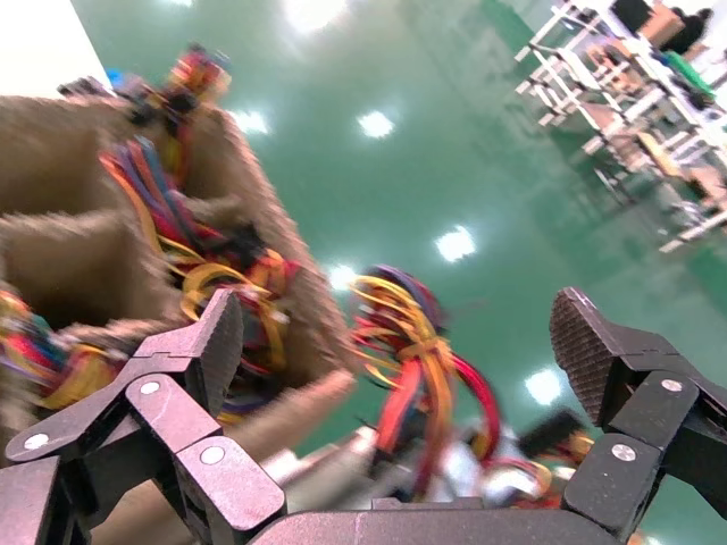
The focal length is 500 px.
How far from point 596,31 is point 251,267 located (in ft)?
13.435

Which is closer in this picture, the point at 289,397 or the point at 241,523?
the point at 241,523

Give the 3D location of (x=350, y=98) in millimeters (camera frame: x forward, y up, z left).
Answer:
(2215, 777, 59)

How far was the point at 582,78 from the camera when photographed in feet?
11.576

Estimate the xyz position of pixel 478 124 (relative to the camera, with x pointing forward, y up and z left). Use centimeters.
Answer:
(278.8, 83.2, -64.6)

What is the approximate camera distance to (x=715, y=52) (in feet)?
11.939

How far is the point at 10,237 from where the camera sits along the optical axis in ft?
0.962

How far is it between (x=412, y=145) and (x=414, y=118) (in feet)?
0.668

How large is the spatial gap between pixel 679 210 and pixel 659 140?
2.199 feet

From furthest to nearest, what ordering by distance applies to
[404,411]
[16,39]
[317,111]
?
[317,111] → [16,39] → [404,411]

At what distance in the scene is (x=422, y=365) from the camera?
291mm

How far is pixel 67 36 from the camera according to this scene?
65.4 cm

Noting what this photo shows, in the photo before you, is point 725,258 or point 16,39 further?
point 725,258

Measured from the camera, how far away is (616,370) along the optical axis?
11.2cm

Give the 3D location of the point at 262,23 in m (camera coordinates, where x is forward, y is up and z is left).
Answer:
(2.115, 1.064, 0.430)

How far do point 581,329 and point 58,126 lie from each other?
0.369 meters

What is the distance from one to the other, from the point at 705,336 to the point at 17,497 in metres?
3.530

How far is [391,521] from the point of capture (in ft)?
0.213

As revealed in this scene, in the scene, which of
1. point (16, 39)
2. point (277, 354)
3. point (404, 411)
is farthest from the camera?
point (16, 39)

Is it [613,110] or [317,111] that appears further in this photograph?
[613,110]

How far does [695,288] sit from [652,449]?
3748 mm

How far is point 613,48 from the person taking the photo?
3462 mm

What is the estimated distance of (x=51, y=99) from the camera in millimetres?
334
